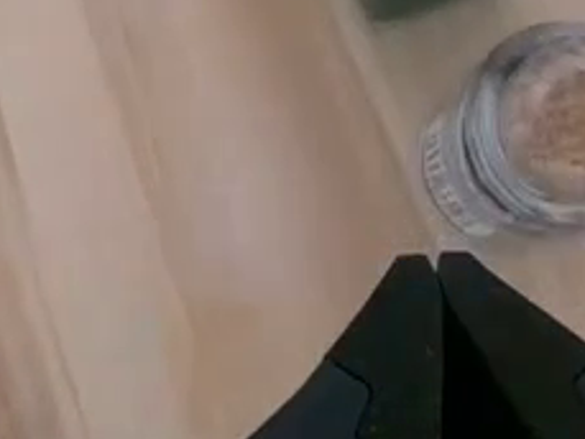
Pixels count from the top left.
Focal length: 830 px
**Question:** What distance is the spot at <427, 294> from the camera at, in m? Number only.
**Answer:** 0.092

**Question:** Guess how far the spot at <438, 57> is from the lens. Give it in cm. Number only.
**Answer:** 20.3

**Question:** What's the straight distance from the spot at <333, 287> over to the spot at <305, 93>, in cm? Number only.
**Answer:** 8.2

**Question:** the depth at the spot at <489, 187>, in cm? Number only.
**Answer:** 15.4

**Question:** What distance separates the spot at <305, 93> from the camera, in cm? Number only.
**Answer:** 35.2

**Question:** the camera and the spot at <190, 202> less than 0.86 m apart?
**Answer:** yes

